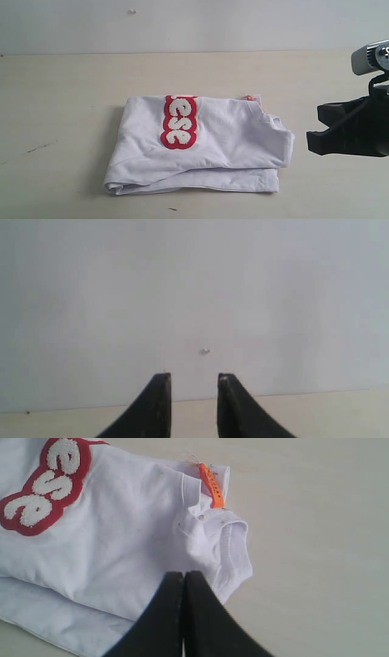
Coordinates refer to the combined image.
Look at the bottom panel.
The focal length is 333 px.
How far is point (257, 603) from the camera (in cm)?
30.0
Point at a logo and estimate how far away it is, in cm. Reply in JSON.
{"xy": [44, 483], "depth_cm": 36.4}
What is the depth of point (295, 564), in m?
0.323
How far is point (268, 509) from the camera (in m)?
0.368
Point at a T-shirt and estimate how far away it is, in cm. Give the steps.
Pixel: (122, 530)
Endpoints: (76, 654), (125, 451)
Span in pixels = √((125 - 76)² + (654 - 451)²) = 209 px
True span ≈ 20.1 cm
Distance from the camera = focal length × true span / span in pixels = 333 × 20.1 / 209 = 32.0 cm
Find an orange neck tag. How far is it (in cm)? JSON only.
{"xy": [213, 486], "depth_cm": 35.2}
